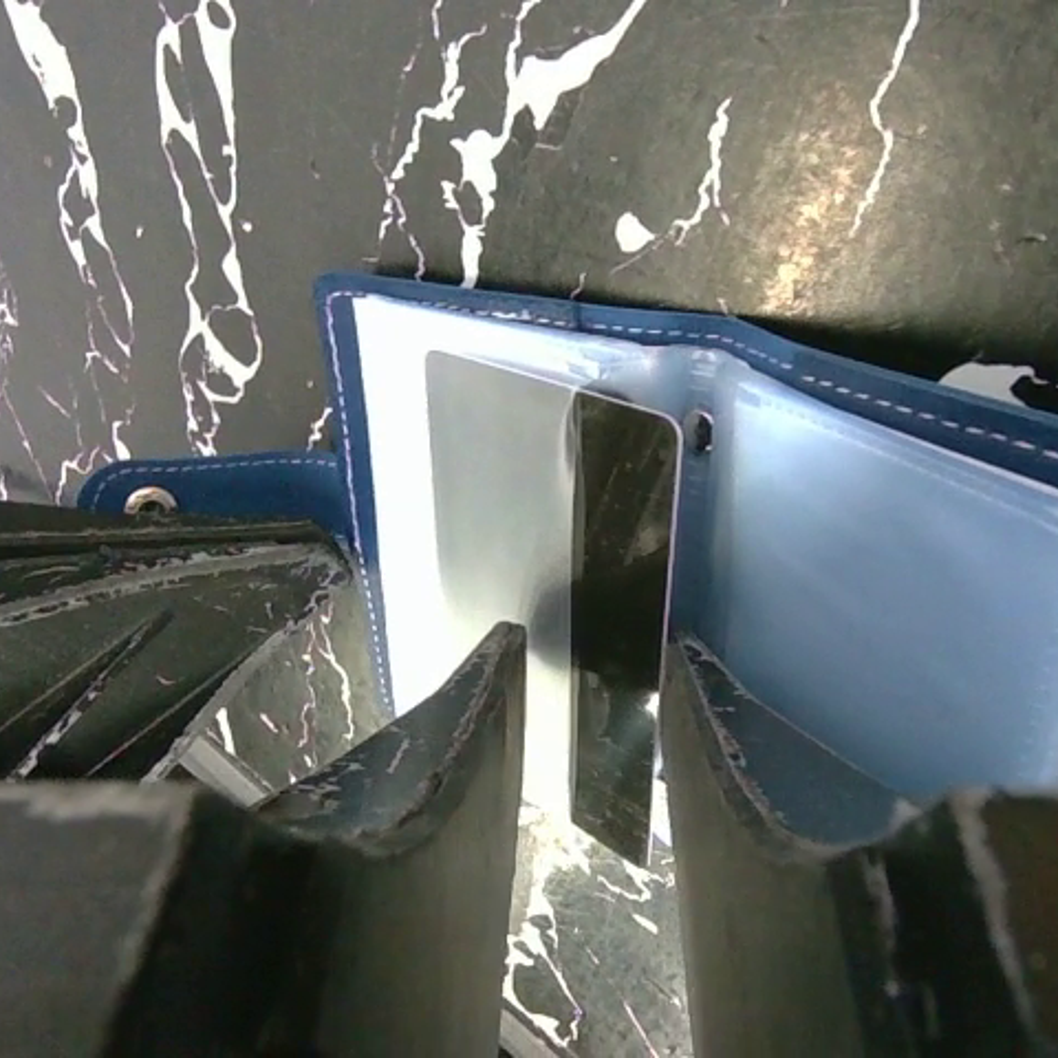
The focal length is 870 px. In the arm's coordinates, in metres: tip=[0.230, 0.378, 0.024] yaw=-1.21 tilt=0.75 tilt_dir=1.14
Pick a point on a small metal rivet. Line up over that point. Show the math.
Small metal rivet: at (148, 501)
Where the gripper would land: (602, 646)
Gap right in the image: about -0.093 m
Gap up in the image: about 0.018 m
Image right, in the arm's axes = (cos(yaw), sin(yaw)) = (cos(-1.21), sin(-1.21)) = (0.353, -0.936)
Image up, in the arm's axes = (-sin(yaw), cos(yaw)) = (0.936, 0.353)
Move = gap right * image right + gap up * image up = -0.093 * (0.353, -0.936) + 0.018 * (0.936, 0.353) = (-0.016, 0.093) m
Target = tip + move = (0.230, 0.378) + (-0.016, 0.093) = (0.214, 0.471) m
Length of the move = sqrt((-0.016)^2 + 0.093^2) = 0.094 m
Lined up before the move (within 0.02 m)? 0.094 >= 0.02, so no
